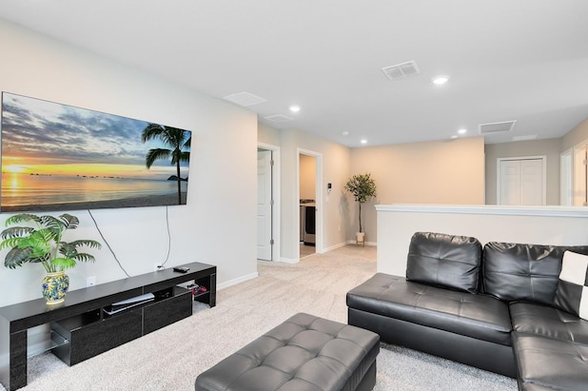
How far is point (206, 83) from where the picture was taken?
3.27 m

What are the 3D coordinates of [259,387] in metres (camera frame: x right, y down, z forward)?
(-0.15, 0.84, 1.30)

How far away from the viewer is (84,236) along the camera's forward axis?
2.57 meters

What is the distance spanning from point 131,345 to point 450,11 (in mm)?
3458

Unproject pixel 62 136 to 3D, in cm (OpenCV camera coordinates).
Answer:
(-183, -47, 235)

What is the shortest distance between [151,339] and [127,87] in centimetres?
234

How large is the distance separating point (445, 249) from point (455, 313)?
2.38ft

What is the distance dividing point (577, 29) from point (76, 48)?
394cm

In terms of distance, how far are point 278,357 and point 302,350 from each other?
0.14 m

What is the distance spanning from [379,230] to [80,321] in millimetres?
3341

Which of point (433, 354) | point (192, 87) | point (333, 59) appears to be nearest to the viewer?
point (433, 354)

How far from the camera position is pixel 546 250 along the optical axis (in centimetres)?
229

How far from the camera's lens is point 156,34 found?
7.59 feet

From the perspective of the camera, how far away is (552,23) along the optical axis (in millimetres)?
2051

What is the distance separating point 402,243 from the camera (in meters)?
3.79

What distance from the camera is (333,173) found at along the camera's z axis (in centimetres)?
666

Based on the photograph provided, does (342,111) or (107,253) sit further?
(342,111)

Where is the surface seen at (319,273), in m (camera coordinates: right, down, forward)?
(0.39, 1.21, 4.60)

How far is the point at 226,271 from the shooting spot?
395 centimetres

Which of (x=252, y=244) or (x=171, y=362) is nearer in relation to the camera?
(x=171, y=362)

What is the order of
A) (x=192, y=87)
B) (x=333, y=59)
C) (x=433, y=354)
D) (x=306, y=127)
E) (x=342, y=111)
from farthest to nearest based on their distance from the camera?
(x=306, y=127) > (x=342, y=111) > (x=192, y=87) > (x=333, y=59) > (x=433, y=354)

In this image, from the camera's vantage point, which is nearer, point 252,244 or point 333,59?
point 333,59

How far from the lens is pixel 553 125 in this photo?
4920mm
